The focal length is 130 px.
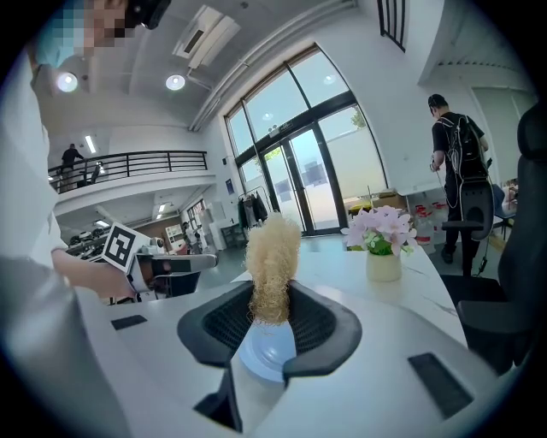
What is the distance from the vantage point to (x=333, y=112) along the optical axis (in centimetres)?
205.0

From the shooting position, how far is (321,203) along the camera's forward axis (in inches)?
107.91

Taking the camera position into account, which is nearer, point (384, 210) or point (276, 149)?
point (384, 210)

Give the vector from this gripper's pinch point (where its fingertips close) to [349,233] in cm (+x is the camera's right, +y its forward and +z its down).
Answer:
(23.0, 23.0, -0.5)

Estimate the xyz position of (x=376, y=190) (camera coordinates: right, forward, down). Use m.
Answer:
(1.954, 1.988, -0.487)

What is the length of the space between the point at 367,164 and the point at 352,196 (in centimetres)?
67.4

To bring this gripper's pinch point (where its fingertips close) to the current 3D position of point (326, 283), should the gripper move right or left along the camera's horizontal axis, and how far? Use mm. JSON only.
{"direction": "right", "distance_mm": 178}

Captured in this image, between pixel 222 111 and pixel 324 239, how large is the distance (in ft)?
16.393

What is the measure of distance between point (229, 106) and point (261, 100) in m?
1.245

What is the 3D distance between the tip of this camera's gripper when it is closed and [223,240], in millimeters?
4587

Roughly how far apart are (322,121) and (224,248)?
181.59 inches

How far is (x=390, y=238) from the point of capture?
8.77 inches

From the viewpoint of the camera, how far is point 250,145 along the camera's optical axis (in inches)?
137.27

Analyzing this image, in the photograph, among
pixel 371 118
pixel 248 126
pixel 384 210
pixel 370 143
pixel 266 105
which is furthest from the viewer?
pixel 248 126

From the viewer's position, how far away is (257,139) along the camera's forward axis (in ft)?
10.862

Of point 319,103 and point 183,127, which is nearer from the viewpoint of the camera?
point 319,103

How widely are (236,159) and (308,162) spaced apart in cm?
237.8

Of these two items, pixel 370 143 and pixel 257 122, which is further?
pixel 257 122

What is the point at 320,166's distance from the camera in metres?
2.561

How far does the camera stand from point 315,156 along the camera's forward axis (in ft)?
8.424

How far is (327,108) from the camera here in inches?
80.88

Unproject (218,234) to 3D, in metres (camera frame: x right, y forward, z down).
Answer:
(-1.820, 4.232, 0.629)

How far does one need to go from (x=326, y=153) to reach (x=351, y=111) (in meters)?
1.007

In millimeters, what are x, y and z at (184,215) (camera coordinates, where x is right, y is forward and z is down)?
(-4364, 5760, -69)

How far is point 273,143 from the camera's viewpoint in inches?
119.31

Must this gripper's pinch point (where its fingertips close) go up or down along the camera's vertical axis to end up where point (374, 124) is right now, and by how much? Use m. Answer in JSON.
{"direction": "up", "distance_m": 1.574}

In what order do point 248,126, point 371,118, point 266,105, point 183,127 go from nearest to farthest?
point 371,118 → point 266,105 → point 248,126 → point 183,127
